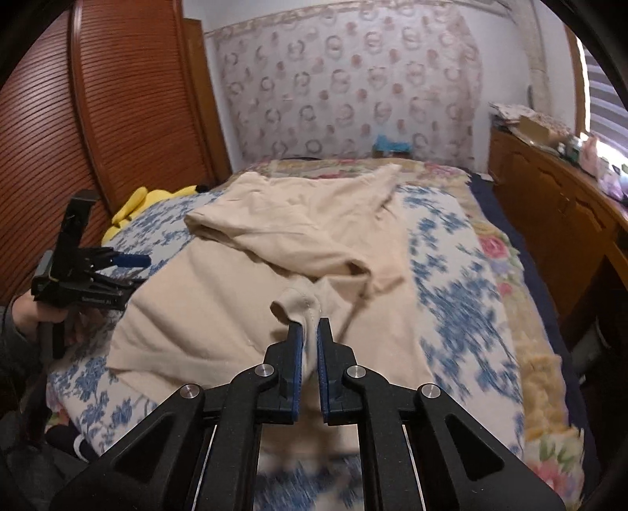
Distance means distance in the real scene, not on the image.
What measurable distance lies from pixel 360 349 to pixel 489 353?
0.105 meters

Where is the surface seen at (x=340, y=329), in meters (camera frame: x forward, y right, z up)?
(0.159, 0.022, -0.047)

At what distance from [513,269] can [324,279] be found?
681 millimetres

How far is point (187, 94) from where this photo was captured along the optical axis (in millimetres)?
1014

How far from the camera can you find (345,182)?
32.5 centimetres

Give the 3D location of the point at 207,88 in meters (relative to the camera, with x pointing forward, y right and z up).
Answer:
(1.695, -0.924, 1.596)

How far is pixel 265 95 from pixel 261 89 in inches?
2.87

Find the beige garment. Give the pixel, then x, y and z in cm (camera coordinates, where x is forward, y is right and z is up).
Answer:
(235, 291), at (20.8, -6.4, -2.7)

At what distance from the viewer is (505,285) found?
48.7 cm

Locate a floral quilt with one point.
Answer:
(522, 298)

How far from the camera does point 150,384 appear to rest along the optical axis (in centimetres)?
14.5

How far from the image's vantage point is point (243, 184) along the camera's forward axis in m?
0.385

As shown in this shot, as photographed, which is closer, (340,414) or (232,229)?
(340,414)

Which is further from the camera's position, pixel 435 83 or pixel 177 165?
pixel 435 83

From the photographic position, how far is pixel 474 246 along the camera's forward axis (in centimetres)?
23.0

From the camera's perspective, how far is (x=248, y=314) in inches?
7.22

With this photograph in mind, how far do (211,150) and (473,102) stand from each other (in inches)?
79.49

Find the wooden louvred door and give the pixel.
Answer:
(98, 117)

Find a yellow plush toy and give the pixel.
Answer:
(145, 204)

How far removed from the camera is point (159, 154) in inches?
37.50

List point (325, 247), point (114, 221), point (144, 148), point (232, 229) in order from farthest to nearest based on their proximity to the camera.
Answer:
point (144, 148) > point (114, 221) > point (232, 229) > point (325, 247)
